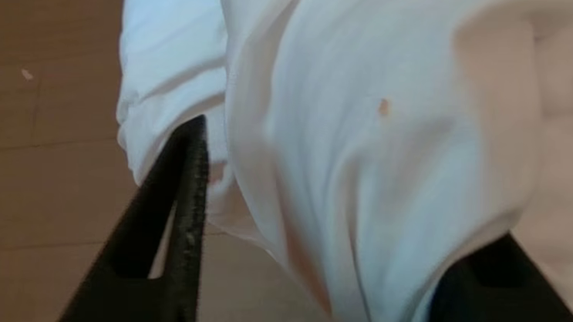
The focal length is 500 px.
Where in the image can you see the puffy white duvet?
(398, 121)

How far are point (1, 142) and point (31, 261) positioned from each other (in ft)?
0.82

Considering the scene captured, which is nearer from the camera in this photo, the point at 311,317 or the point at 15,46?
the point at 311,317

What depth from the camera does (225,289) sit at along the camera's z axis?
801 mm

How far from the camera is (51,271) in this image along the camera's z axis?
32.98 inches

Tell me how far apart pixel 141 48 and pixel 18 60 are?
0.83 metres

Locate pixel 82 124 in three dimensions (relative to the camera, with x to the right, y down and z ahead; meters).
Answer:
(-0.389, -0.070, 0.929)

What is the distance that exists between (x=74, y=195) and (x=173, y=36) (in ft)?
2.19

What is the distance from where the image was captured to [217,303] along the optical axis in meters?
0.79

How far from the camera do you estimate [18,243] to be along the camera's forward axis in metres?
0.86

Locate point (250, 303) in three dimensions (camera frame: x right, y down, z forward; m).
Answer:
(-0.058, 0.224, 0.789)

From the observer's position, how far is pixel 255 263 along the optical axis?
2.664 feet

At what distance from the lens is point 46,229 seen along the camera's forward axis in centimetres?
86.4

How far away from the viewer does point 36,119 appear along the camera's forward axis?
94.1 cm

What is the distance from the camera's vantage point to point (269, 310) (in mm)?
784

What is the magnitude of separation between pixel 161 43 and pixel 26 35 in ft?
2.85
